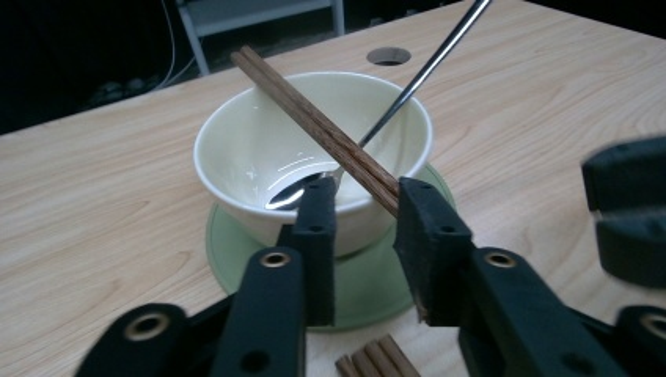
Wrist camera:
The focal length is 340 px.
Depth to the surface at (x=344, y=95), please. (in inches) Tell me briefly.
That's 8.7 in.
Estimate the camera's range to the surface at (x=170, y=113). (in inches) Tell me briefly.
The surface at (x=170, y=113) sits about 13.2 in away.
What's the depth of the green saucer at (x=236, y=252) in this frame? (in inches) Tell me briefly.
Roughly 8.1 in from the viewpoint.
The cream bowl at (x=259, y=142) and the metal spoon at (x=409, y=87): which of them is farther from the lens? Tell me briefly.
Looks like the cream bowl.
